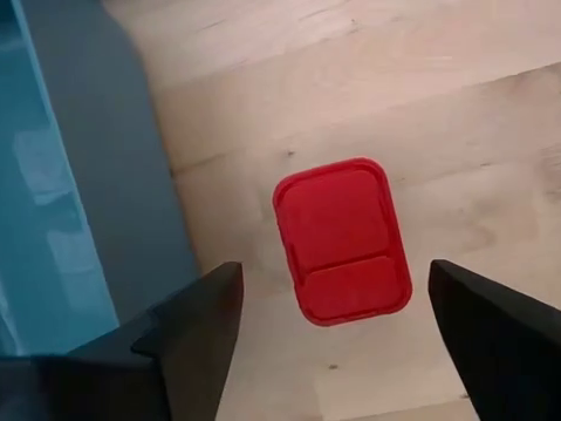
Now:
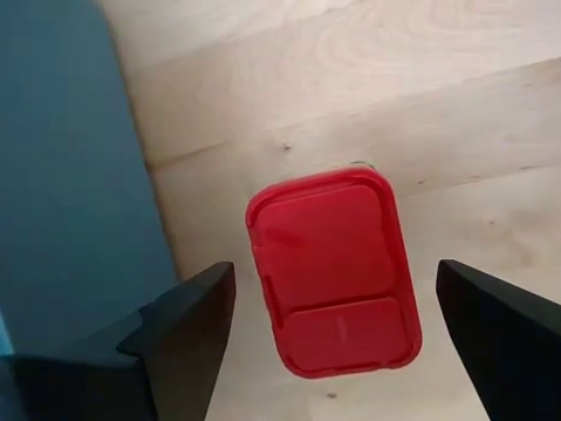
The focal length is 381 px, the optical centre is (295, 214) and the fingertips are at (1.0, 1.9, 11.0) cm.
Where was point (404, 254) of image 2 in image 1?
[396, 223]
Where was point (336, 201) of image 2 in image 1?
[344, 183]
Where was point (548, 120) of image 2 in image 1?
[499, 126]
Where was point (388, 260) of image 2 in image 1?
[384, 227]
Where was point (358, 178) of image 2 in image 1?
[361, 165]
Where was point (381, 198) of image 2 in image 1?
[378, 181]
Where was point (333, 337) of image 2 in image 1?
[342, 290]
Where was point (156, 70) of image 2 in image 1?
[177, 90]
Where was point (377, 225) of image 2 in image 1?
[376, 201]
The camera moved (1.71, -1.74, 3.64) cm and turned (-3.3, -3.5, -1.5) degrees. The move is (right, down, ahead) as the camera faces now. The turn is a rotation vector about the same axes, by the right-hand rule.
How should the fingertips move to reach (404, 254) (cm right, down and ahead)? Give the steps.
Same point in image 1: (396, 223)
Lens distortion: small
With the camera's turn undone = (396, 223) rotated by (3.3, 3.5, 1.5) degrees = (421, 204)
Shift in y = 204 - 254 = -50 px
Pixels from centre = 204 - 214 = -10 px
Depth = (focal length * move down - pixels from centre * move ahead) / shift = (381 * (-1.74) - (-10) * 3.64) / (-50) = (-662.94 - (-36.4)) / (-50) = -626.54 / (-50) = 12.5 cm
Right of the camera = (x - centre x) * depth / focal length = (404 - 295) * 12.5 / 381 = 3.6 cm
Down from the camera = (y - centre y) * depth / focal length = (254 - 214) * 12.5 / 381 = 1.3 cm
From the fingertips = (right, down, depth) - fingertips = (3.6, 1.3, 12.5) - (1.0, 1.9, 11.0) = (2.6, -0.6, 1.5) cm
Between the fingers? no
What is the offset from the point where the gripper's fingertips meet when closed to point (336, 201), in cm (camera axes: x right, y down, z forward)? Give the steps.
Same point in image 1: (344, 183)
Lens distortion: small
With the camera's turn undone = (344, 183) rotated by (3.3, 3.5, 1.5) degrees = (369, 162)
Shift in y = 162 - 201 = -39 px
Pixels from centre = 162 - 214 = -52 px
Depth = (focal length * move down - pixels from centre * move ahead) / shift = (381 * (-1.74) - (-52) * 3.64) / (-39) = (-662.94 - (-189.28)) / (-39) = -473.66 / (-39) = 12.1 cm
Right of the camera = (x - centre x) * depth / focal length = (336 - 295) * 12.1 / 381 = 1.3 cm
Down from the camera = (y - centre y) * depth / focal length = (201 - 214) * 12.1 / 381 = -0.4 cm
From the fingertips = (right, down, depth) - fingertips = (1.3, -0.4, 12.1) - (1.0, 1.9, 11.0) = (0.3, -2.3, 1.1) cm
Between the fingers? no
